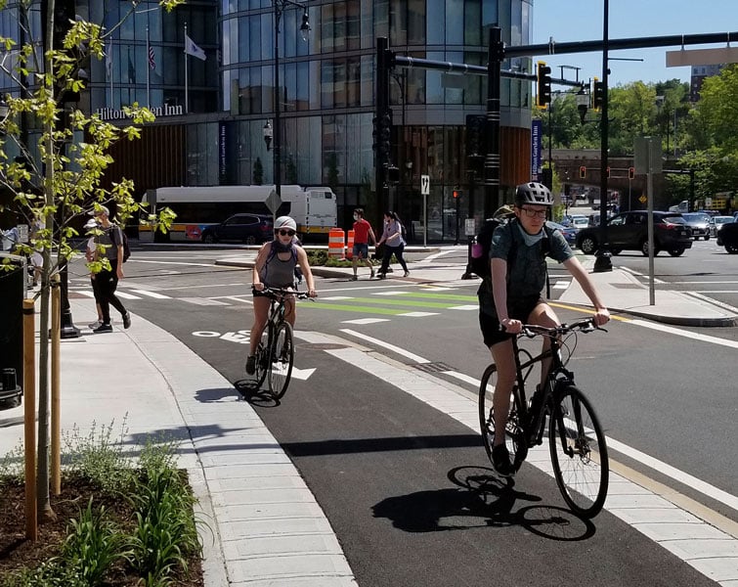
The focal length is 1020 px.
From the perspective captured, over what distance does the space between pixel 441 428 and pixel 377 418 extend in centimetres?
68

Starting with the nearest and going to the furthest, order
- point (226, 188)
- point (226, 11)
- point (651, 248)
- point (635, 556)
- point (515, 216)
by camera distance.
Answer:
1. point (635, 556)
2. point (515, 216)
3. point (651, 248)
4. point (226, 188)
5. point (226, 11)

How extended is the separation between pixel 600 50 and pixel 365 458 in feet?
73.3

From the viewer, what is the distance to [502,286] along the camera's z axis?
19.9 ft

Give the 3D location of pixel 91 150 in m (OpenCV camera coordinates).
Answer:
(-1.44, -0.74, 5.28)

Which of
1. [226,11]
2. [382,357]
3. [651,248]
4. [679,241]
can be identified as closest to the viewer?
[382,357]

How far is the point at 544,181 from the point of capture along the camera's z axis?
50125mm

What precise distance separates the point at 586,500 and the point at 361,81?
57.5m

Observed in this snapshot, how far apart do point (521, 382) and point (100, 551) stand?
2.98m

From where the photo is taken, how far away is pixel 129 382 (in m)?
10.3

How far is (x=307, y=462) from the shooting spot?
7.15 meters

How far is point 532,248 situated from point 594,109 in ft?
96.8

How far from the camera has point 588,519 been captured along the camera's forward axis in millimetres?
5730

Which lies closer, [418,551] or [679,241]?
[418,551]

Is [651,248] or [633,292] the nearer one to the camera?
[651,248]

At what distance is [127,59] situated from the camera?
260 ft

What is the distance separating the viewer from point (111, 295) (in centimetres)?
1506

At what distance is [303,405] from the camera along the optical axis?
9352 millimetres

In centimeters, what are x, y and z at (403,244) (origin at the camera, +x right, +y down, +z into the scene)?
(89, -129, 2648)

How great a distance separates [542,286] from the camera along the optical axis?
642 cm

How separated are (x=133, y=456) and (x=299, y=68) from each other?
5925 centimetres

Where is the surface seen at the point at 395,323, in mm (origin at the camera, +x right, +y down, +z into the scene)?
(429, 484, 16531)

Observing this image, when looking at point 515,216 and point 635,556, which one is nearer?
point 635,556
